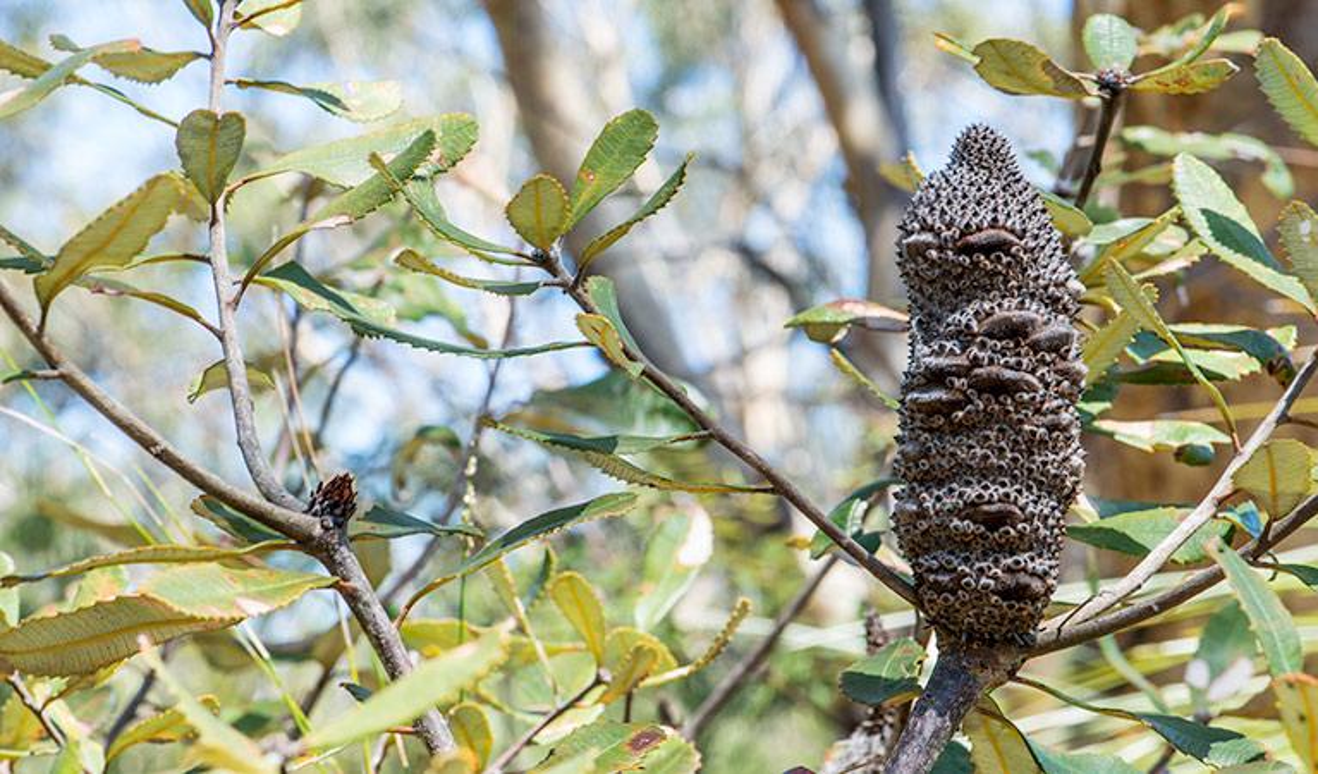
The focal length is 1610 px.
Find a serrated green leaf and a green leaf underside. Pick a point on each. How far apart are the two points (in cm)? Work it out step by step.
Serrated green leaf: at (540, 532), depth: about 43.6 cm
Green leaf underside: at (1179, 731), depth: about 43.9 cm
Difference in the image plane: about 18.2 cm
Depth difference = 43.9 - 43.6 = 0.3 cm
Distance = sqrt(difference in the image plane^2 + depth difference^2) = sqrt(18.2^2 + 0.3^2) = 18.2 cm
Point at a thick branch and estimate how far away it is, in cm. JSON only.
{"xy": [377, 628], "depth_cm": 41.4}
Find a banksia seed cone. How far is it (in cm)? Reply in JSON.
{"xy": [985, 394], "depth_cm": 43.0}
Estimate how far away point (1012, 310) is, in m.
0.437
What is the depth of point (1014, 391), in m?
0.431
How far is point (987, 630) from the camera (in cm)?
42.4
